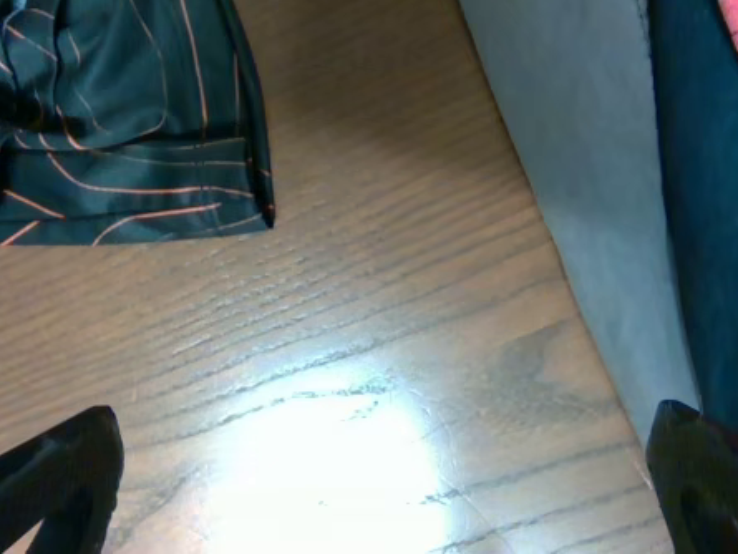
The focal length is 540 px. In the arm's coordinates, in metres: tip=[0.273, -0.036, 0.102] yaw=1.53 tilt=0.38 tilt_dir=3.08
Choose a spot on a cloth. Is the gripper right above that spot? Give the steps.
Cloth: at (58, 105)
Where the gripper would land: (378, 327)
Offset right in the image: about -0.121 m
Offset up in the image: about 0.085 m
Image right, in the arm's axes = (cos(yaw), sin(yaw)) = (cos(1.53), sin(1.53)) = (0.041, 0.999)
Image up, in the arm's axes = (-sin(yaw), cos(yaw)) = (-0.999, 0.041)
Move = offset right * image right + offset up * image up = -0.121 * (0.041, 0.999) + 0.085 * (-0.999, 0.041) = (-0.090, -0.117) m
New position = tip + move = (0.273, -0.036) + (-0.090, -0.117) = (0.183, -0.153) m
Length of the move = sqrt((-0.090)^2 + (-0.117)^2) = 0.148 m
Lined up (within 0.02 m)? 0.148 >= 0.02, so no
